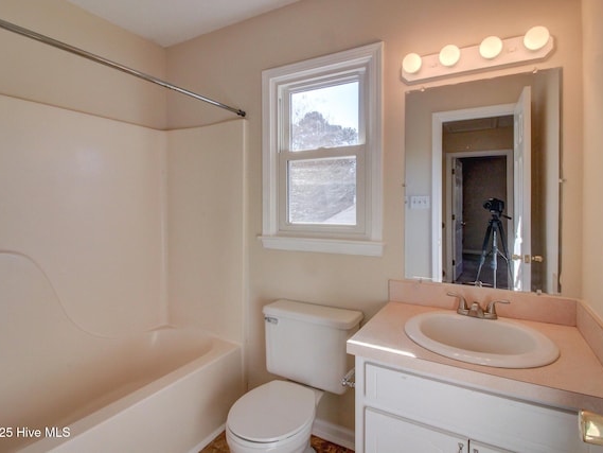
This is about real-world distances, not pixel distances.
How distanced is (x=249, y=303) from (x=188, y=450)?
84 cm

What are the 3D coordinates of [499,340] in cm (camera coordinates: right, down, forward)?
(82, 47, 126)

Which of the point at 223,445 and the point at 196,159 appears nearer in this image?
the point at 223,445

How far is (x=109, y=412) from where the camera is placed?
4.66 feet

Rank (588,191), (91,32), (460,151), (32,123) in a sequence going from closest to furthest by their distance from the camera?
(588,191) < (460,151) < (32,123) < (91,32)

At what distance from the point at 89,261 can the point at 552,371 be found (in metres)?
2.36

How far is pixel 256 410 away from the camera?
4.76 ft

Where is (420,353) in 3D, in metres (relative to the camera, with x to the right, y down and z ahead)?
(0.40, 0.43, 1.05)

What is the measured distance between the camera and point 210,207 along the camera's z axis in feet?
7.19

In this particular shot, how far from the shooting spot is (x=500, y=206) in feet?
4.58

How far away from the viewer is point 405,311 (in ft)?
4.82

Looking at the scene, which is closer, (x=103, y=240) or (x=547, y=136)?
(x=547, y=136)

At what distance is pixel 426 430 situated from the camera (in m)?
1.04

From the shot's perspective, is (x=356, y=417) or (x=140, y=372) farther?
(x=140, y=372)

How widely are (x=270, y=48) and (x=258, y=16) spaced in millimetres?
245

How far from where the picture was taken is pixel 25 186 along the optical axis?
68.4 inches

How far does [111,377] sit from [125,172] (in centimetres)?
133

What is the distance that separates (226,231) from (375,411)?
1406mm

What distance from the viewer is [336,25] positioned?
1728mm

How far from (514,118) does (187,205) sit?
2.03m

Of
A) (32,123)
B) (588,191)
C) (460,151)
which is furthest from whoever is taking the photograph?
(32,123)

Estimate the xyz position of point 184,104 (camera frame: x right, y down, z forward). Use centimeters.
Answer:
(-87, -91, 239)

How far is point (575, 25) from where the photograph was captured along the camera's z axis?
1214 millimetres
